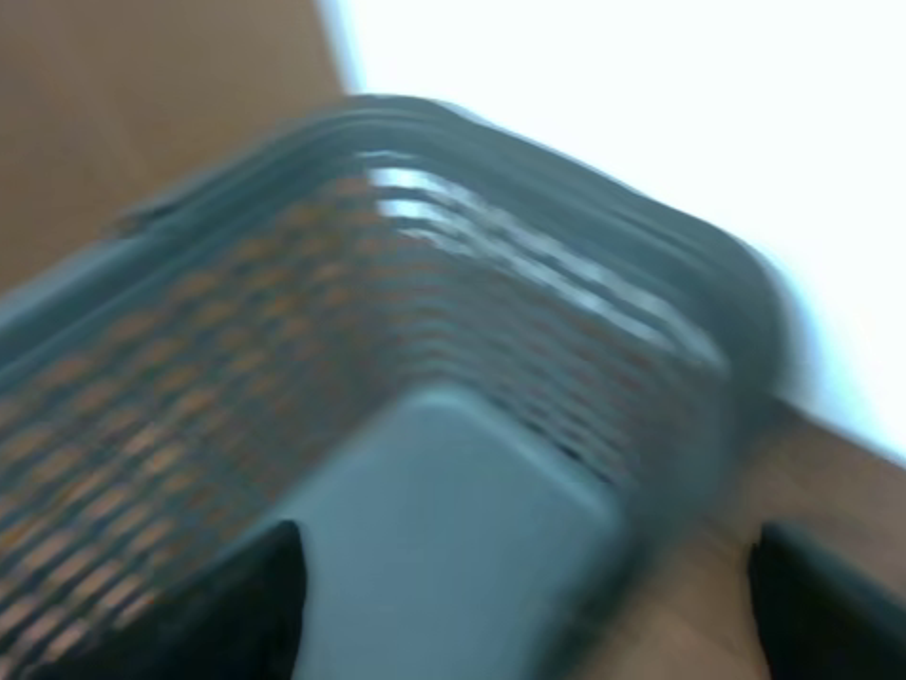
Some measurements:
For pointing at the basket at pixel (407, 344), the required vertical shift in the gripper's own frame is down.
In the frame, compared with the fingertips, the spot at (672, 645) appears lower.
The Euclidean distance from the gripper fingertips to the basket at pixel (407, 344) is 0.406 m.
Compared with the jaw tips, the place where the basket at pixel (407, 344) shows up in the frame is higher.
